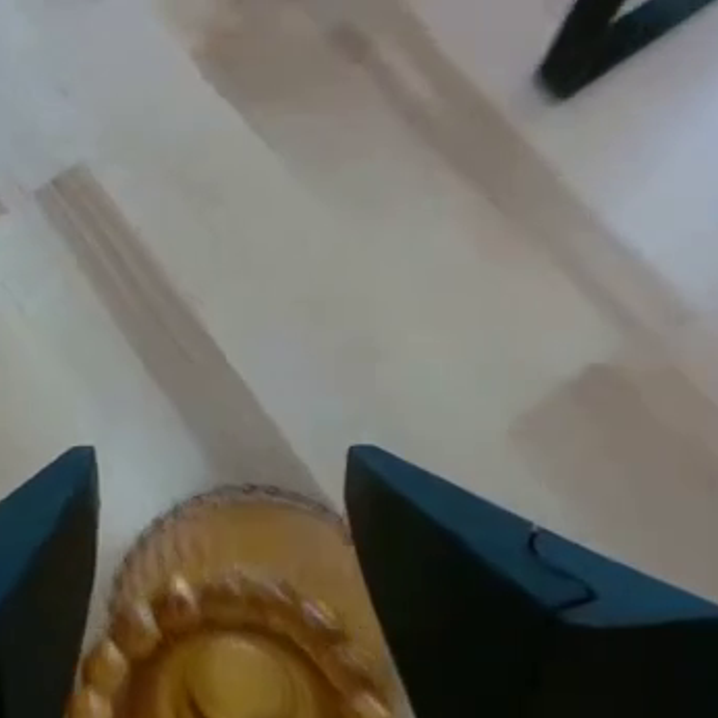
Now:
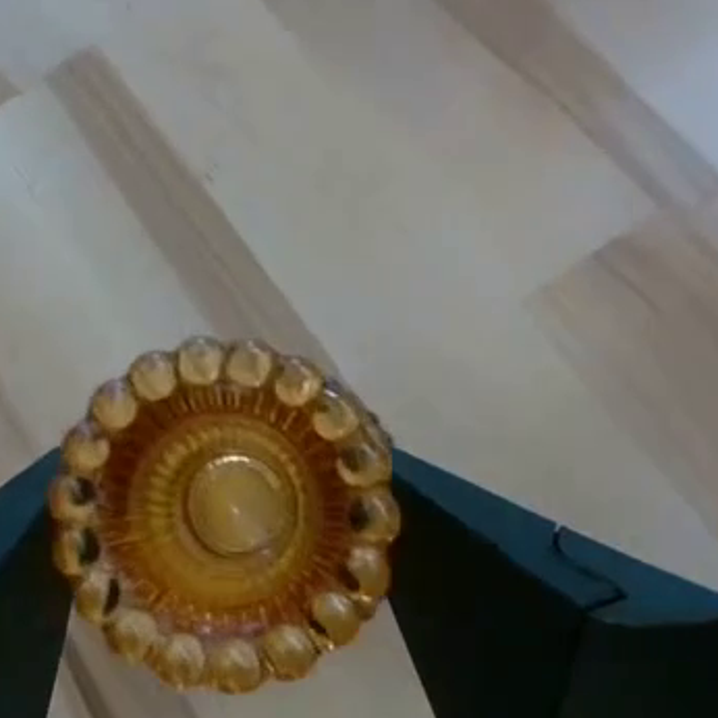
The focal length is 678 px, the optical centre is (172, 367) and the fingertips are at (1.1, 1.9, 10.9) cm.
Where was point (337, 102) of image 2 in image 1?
[320, 226]
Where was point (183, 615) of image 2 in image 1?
out of view
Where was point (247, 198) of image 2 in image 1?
[234, 320]
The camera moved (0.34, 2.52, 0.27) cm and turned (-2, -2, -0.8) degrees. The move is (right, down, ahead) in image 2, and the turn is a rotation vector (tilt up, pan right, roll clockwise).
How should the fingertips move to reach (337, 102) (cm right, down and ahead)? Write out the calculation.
Same point in image 1: (320, 226)
Lens distortion: small
Without the rotation = (320, 226) rotated by (2, 2, 0.8) degrees = (348, 202)
Disparity in y = 202 - 102 = 100 px
Pixels from centre = 202 - 367 = -165 px
Depth = (focal length * move down - pixels from centre * move ahead) / disparity = (678 * 2.52 - (-165) * 0.27) / 100 = (1708.56 - (-44.55)) / 100 = 1753.11 / 100 = 17.5 cm
Right of the camera = (x - centre x) * depth / focal length = (337 - 172) * 17.5 / 678 = 4.3 cm
Down from the camera = (y - centre y) * depth / focal length = (102 - 367) * 17.5 / 678 = -6.8 cm
Offset = (right, down, depth) - fingertips = (4.3, -6.8, 17.5) - (1.1, 1.9, 10.9) = (3.2, -8.7, 6.6) cm
Would closing now pinch that exact spot? no
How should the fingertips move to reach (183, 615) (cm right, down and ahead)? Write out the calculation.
Same point in image 1: out of view, so can't triangulate
Depth by eye: about 8.9 cm
Right of the camera = (x - centre x) * depth / focal length = (183 - 172) * 8.9 / 678 = 0.1 cm
Down from the camera = (y - centre y) * depth / focal length = (615 - 367) * 8.9 / 678 = 3.3 cm
Offset = (right, down, depth) - fingertips = (0.1, 3.3, 8.9) - (1.1, 1.9, 10.9) = (-1.0, 1.4, -2.0) cm
Would closing now pinch that exact spot? yes
